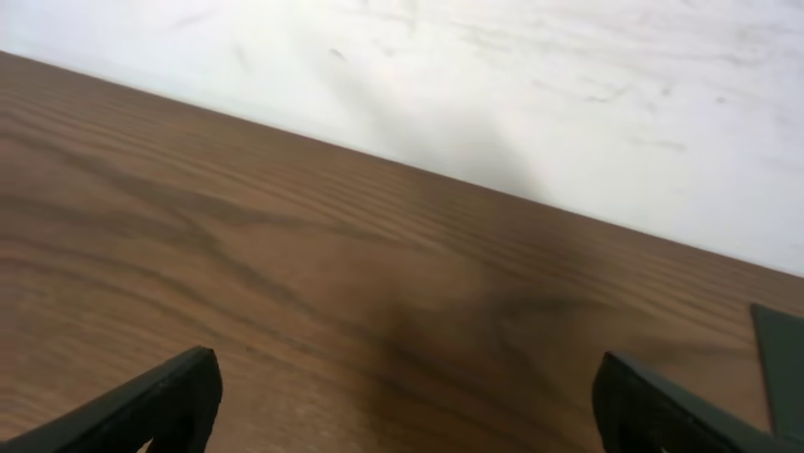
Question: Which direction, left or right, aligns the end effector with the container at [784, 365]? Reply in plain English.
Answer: Right, as far as I can tell.

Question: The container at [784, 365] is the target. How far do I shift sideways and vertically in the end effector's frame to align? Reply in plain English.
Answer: You'd move 22.2 cm to the right and 10.5 cm down.

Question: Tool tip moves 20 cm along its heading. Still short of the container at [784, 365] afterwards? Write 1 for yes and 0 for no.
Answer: 0

